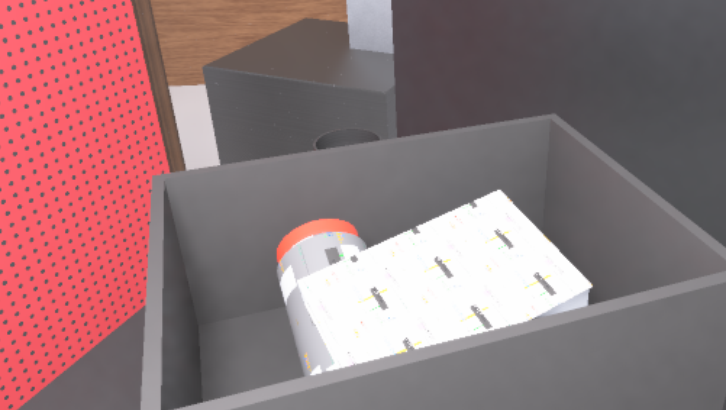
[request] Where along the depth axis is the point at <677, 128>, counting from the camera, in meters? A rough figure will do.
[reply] 1.00m.
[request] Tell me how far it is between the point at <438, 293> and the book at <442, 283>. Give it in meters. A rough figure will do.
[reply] 0.01m.
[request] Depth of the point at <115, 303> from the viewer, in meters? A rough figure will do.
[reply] 1.03m.
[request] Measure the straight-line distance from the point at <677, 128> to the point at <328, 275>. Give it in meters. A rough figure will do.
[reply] 0.72m.
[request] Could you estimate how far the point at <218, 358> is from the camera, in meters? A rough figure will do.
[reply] 0.66m.
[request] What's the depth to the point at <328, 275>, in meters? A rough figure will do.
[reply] 0.53m.
